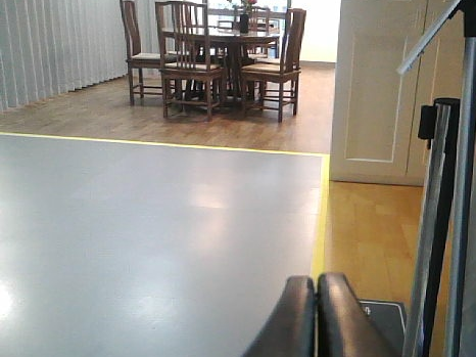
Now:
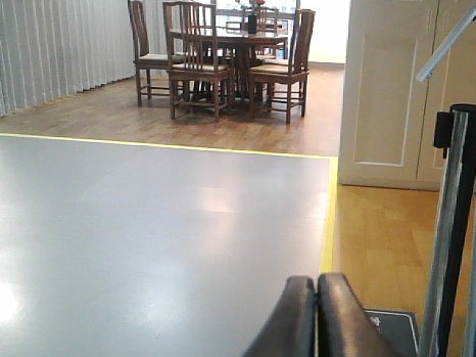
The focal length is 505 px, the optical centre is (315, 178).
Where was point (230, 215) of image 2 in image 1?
[224, 211]
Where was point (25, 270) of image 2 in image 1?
[22, 265]
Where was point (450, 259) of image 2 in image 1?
[435, 245]
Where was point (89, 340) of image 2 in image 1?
[87, 331]
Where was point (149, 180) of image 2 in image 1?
[143, 177]
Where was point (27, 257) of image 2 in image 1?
[23, 252]
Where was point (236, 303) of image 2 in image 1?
[231, 295]
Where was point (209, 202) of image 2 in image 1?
[203, 198]
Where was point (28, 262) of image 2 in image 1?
[25, 257]
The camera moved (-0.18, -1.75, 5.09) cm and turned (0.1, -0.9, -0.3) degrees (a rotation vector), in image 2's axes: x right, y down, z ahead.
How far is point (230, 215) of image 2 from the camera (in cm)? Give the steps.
Same point in image 1: (224, 211)
Lens distortion: small
Without the rotation = (224, 211) rotated by (-0.1, 0.9, 0.3) degrees = (232, 211)
Disparity in y = 211 − 215 = -4 px, too small to triangulate
Depth ≈ 259.7 cm
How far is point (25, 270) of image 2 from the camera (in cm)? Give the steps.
Same point in image 1: (22, 265)
Lens distortion: small
Without the rotation = (22, 265) rotated by (-0.1, 0.9, 0.3) degrees = (32, 264)
Disparity in x = 32 − 25 = 7 px, too small to triangulate
Depth ≈ 198.7 cm
